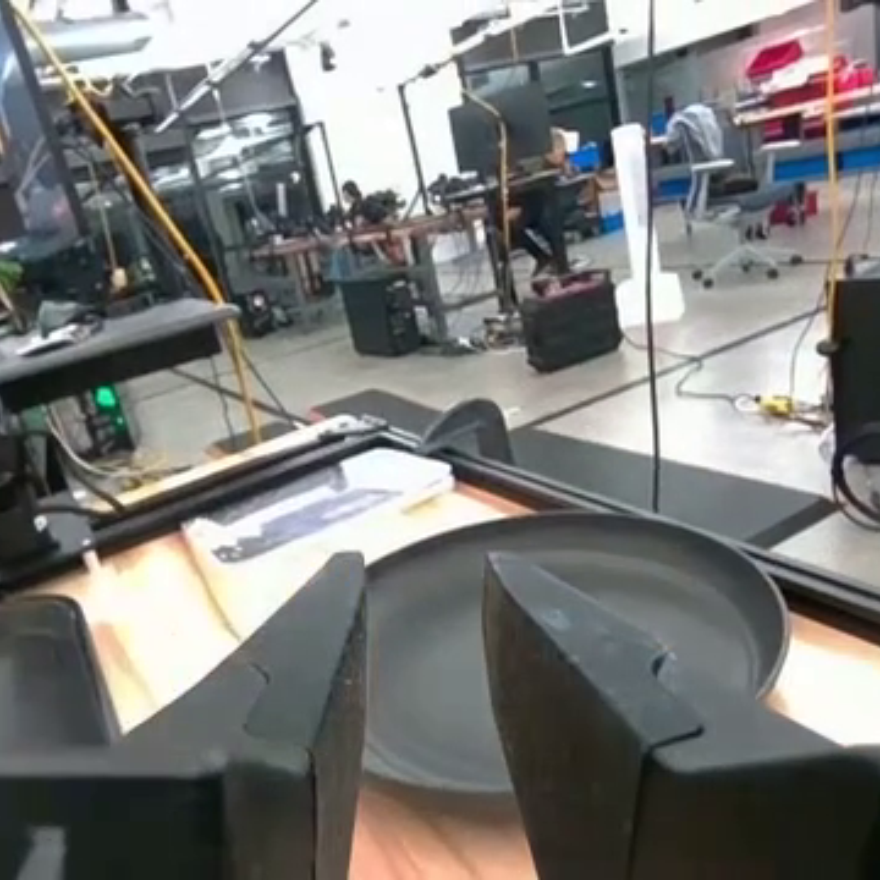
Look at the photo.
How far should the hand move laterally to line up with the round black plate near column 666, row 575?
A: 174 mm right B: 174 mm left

A

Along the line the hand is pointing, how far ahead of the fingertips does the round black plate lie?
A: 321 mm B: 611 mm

A

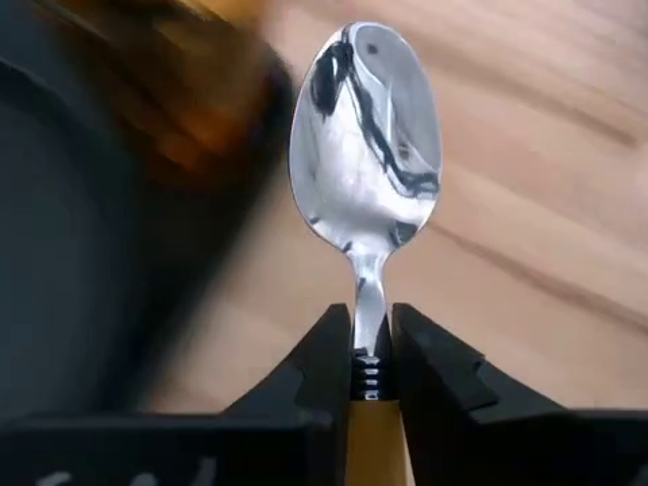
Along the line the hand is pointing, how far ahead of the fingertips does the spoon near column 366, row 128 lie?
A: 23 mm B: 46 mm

A

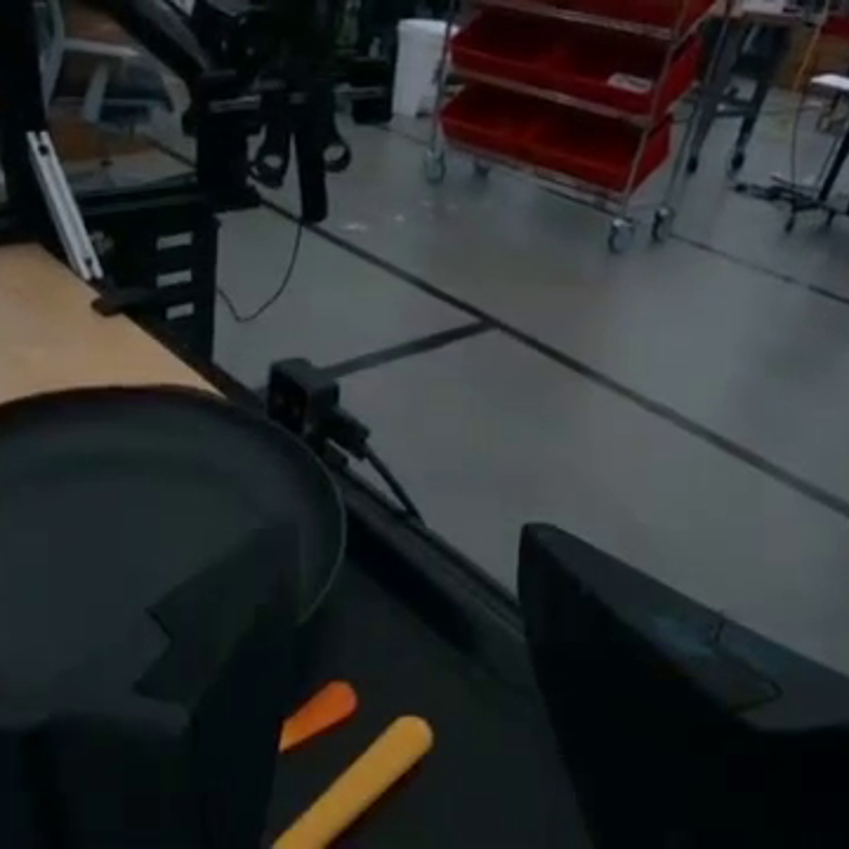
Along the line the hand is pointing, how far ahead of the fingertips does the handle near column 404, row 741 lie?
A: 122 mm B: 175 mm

B

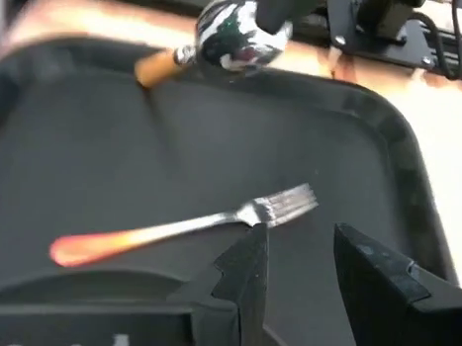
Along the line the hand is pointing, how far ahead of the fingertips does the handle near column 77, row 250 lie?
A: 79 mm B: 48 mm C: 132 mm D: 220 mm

A

